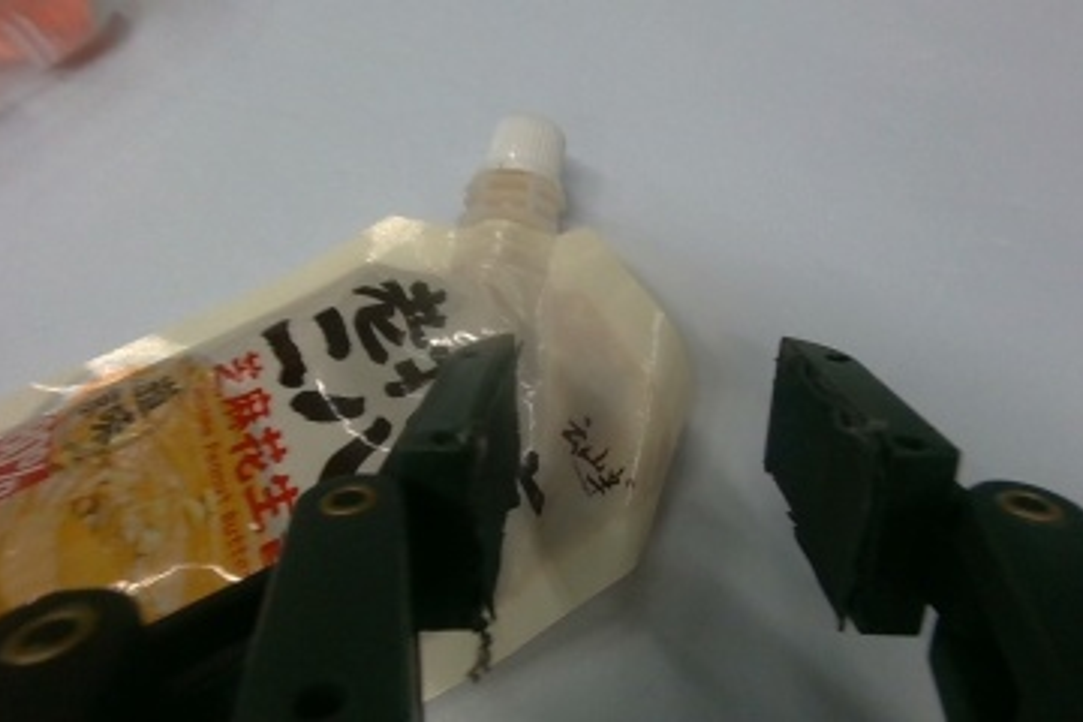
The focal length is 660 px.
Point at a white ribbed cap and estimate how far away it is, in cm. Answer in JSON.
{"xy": [530, 142], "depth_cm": 13.9}
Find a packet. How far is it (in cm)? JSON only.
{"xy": [127, 479], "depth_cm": 10.8}
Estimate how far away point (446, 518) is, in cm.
7.0
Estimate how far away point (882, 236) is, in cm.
14.3
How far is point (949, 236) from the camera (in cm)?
14.1
